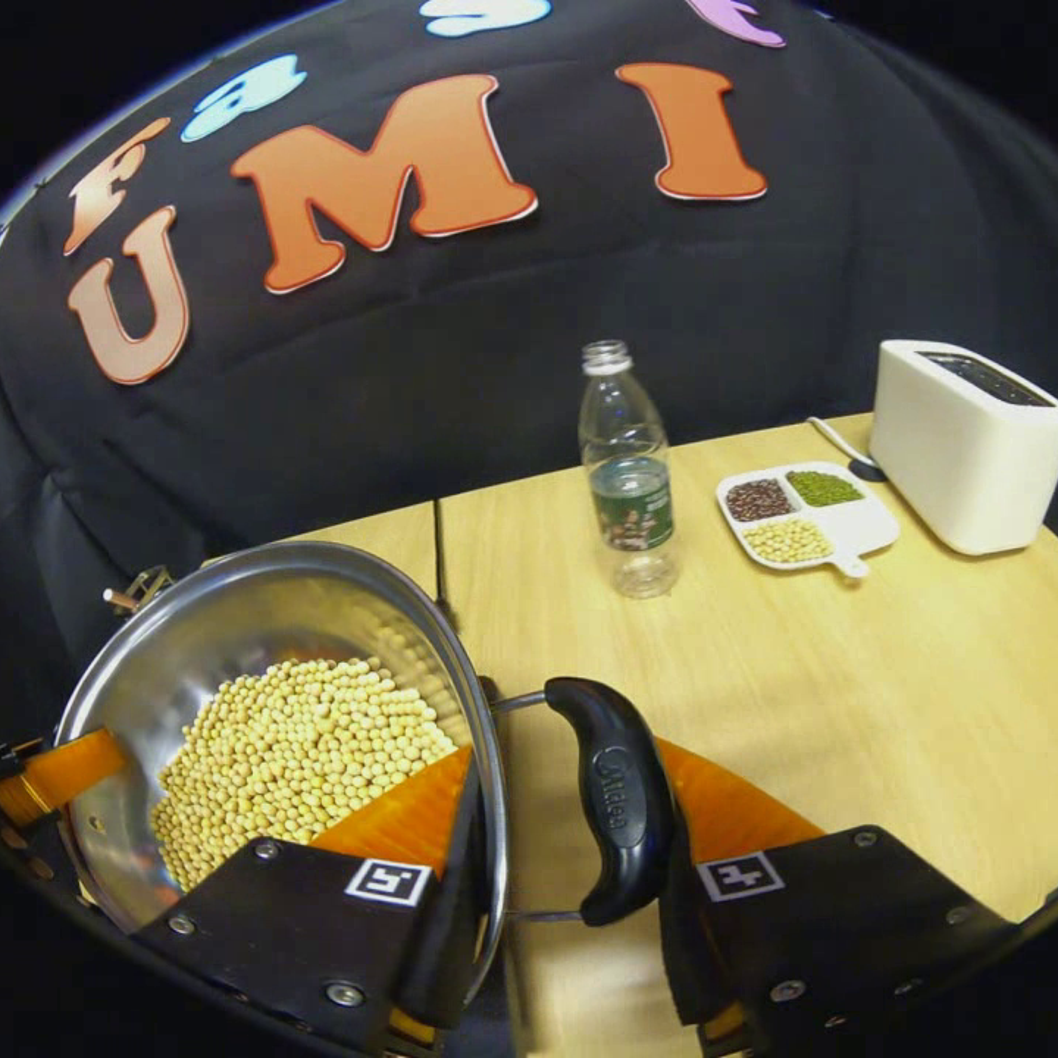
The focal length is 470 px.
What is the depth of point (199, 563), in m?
0.681
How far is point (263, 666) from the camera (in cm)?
22.8
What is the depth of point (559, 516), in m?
0.528
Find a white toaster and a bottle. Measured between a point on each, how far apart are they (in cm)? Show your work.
White toaster: at (955, 479), depth ≈ 28.8 cm
Bottle: at (622, 431), depth ≈ 30.0 cm
Offset across the image ≈ 29.5 cm
Depth offset = 30.0 − 28.8 = 1.2 cm
Straight-line distance = √(offset across the image² + depth offset²) = √(29.5² + 1.2²) = 29.5 cm
